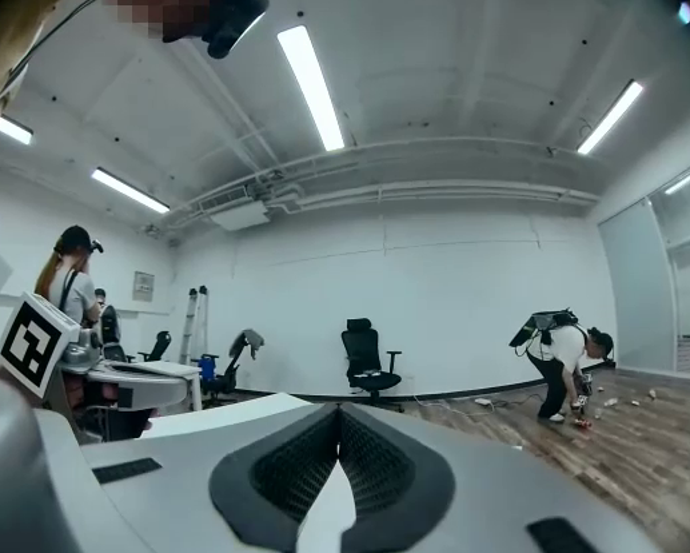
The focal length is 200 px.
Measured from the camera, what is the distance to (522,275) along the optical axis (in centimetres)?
230.9

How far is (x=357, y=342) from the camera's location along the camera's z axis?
2.372 m

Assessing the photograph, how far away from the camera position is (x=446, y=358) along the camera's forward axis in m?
2.295

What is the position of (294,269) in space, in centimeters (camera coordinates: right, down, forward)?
(-74.2, -11.5, 290.9)

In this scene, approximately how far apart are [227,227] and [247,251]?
1.650 ft

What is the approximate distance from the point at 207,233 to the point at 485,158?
4.912m

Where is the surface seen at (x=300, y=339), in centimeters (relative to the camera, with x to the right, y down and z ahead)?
(-61.1, 87.0, 264.8)

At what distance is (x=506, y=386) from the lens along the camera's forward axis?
2.029 m

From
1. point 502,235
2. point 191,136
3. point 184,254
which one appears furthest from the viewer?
point 184,254

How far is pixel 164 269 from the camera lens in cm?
306.9

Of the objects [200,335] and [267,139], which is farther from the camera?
[200,335]

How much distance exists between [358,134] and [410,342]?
288.2 centimetres

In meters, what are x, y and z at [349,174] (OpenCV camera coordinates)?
(0.061, -1.495, 2.828)

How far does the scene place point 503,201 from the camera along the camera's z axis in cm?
262.1

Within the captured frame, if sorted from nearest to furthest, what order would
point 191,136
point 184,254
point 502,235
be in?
point 191,136 < point 502,235 < point 184,254

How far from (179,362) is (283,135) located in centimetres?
396.2

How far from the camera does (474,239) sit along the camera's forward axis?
2.574 meters

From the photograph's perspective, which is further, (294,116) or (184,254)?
(184,254)

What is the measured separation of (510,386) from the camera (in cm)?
201.6

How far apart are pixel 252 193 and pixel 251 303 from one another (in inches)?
63.32

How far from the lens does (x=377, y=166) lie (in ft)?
9.160

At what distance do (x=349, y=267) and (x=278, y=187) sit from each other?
1488mm

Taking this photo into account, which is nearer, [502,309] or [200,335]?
[502,309]
